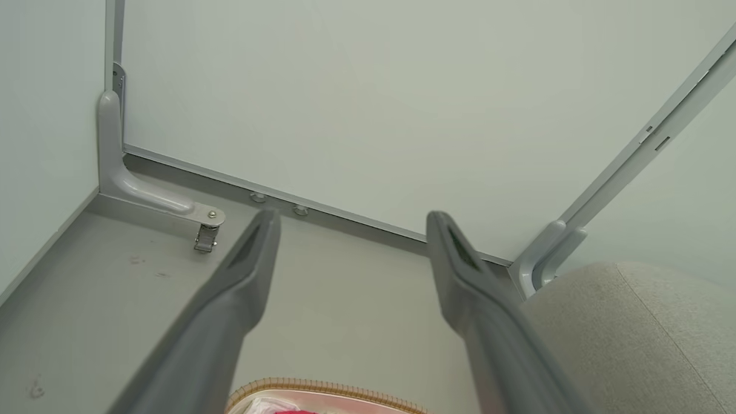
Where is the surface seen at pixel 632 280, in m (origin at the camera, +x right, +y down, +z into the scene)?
(0.401, 0.111, 0.560)

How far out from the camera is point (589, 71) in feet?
2.12

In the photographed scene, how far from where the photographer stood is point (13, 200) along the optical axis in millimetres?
360

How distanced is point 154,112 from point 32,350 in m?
0.42

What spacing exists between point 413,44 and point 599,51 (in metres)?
0.32

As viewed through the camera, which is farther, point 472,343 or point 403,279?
point 403,279

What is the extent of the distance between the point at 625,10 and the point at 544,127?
0.716ft

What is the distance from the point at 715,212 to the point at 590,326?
2.024 ft

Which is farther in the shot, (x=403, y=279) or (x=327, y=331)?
(x=403, y=279)

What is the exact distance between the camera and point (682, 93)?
691mm

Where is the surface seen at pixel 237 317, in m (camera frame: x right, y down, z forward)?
(-0.027, 0.023, 0.074)

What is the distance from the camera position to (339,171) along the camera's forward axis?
737mm

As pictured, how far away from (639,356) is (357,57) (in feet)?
1.95

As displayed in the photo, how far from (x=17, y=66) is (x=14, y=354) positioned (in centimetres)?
36.7

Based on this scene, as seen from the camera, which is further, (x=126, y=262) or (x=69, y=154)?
(x=126, y=262)

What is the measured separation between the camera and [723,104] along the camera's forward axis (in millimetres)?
700

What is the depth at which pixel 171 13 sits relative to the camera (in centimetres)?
53.1

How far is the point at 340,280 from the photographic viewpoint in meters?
0.76

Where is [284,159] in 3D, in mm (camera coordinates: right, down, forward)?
(-164, -98, 710)

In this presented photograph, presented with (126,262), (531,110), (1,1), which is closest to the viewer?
(1,1)

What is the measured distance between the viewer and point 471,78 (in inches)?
25.02

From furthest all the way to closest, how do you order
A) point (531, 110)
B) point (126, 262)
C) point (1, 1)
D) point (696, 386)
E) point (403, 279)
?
point (403, 279) → point (531, 110) → point (126, 262) → point (696, 386) → point (1, 1)

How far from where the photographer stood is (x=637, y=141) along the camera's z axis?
2.445ft
